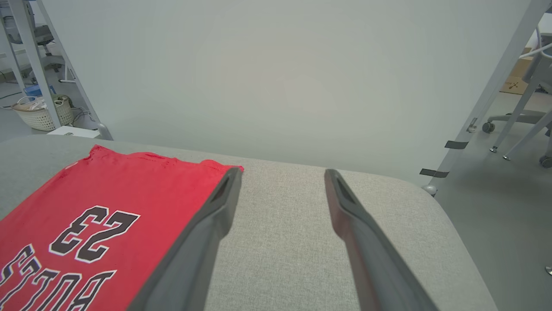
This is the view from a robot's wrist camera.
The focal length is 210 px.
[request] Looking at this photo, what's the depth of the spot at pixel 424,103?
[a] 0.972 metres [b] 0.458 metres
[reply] b
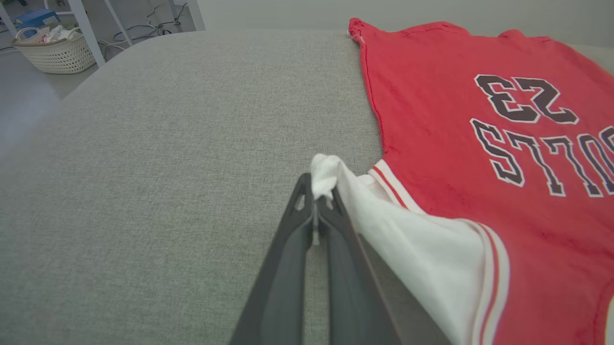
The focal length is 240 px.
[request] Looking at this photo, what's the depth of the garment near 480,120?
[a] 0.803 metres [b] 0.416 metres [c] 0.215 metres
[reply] c
